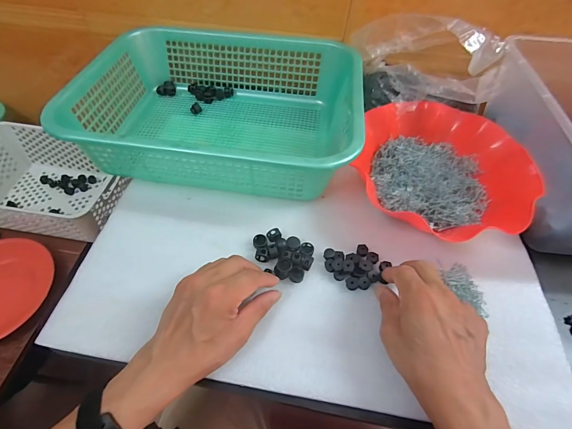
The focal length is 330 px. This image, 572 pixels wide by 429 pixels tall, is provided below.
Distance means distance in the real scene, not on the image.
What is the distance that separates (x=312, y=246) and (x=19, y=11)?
3.256 feet

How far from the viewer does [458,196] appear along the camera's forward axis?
43.6 centimetres

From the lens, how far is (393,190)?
17.15 inches

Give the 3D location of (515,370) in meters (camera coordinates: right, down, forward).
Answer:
(0.221, 0.151, 0.336)

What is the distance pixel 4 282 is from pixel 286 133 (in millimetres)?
559

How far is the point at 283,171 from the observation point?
0.380 metres

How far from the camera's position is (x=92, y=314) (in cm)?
35.1

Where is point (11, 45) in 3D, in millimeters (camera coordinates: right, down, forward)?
(-756, -465, 847)

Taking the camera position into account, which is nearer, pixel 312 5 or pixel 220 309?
pixel 220 309

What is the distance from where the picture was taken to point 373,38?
484 mm

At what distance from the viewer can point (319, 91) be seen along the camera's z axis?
22.17 inches

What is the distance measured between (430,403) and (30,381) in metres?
0.910

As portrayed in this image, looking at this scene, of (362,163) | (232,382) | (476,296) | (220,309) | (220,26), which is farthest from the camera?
(220,26)

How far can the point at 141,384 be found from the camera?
275 mm

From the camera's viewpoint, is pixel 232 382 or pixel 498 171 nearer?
pixel 232 382

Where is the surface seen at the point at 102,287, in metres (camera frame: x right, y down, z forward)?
(-0.211, 0.083, 0.371)

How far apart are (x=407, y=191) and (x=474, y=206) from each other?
82 mm

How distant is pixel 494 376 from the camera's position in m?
0.335

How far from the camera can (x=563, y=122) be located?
361mm

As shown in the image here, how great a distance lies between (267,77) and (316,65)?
8.8 cm

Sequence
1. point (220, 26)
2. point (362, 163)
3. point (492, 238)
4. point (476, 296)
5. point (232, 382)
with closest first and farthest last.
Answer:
point (232, 382) < point (476, 296) < point (492, 238) < point (362, 163) < point (220, 26)

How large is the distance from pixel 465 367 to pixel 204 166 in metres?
0.329

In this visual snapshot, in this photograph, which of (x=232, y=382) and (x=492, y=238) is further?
(x=492, y=238)
